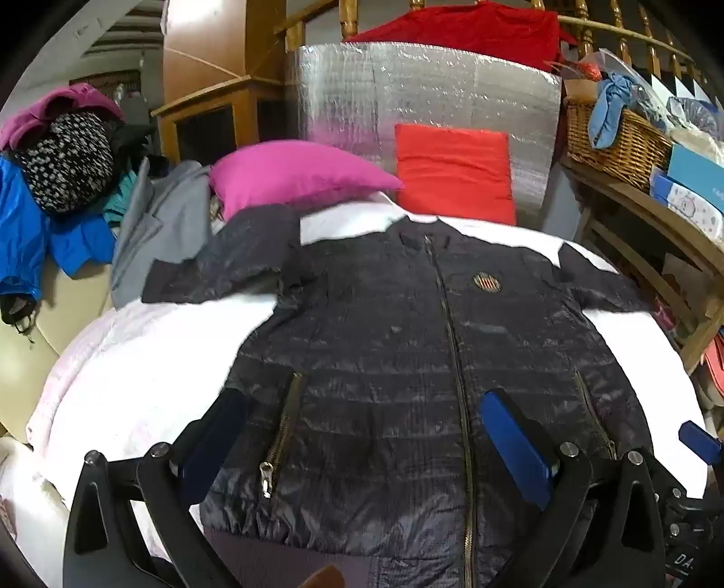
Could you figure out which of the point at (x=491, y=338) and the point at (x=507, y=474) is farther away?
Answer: The point at (x=491, y=338) is more distant.
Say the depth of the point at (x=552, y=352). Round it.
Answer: Looks like 12in.
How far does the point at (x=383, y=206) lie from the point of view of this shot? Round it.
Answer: Roughly 25in from the viewpoint.
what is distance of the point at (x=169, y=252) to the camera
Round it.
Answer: The depth is 19in.
